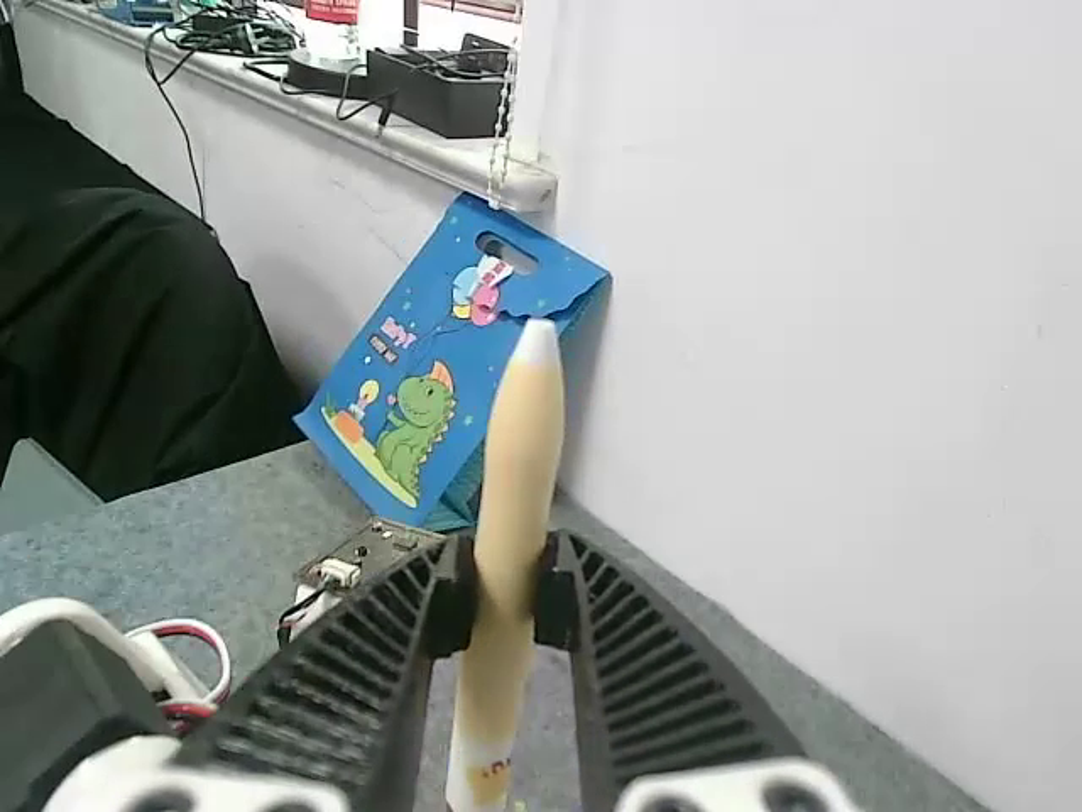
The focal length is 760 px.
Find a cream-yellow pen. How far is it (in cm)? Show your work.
Location: (509, 459)
Edges: (473, 562), (537, 571)
Apparent size = √((537 − 473)² + (571 − 562)²) = 65 px
True size ≈ 1.0 cm
Distance from the camera = focal length × true size / apparent size = 760 × 1.0 / 65 = 11.7 cm
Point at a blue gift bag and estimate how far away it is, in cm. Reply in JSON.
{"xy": [448, 362], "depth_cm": 63.6}
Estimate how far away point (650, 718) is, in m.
0.086
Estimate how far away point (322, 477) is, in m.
0.675
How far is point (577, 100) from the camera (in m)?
0.574
